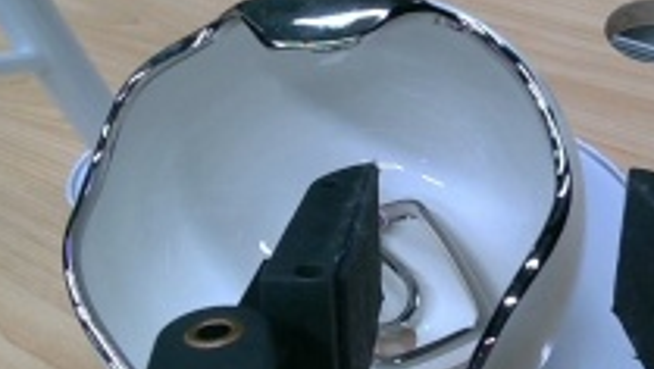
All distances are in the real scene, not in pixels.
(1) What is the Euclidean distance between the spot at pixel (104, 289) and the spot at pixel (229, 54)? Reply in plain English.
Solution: Going straight from the spot at pixel (104, 289) to the spot at pixel (229, 54) covers 7.4 cm.
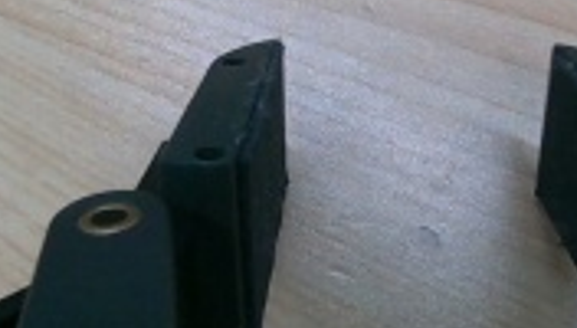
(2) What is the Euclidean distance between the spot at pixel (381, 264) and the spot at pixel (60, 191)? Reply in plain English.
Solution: Going straight from the spot at pixel (381, 264) to the spot at pixel (60, 191) covers 5.0 cm.
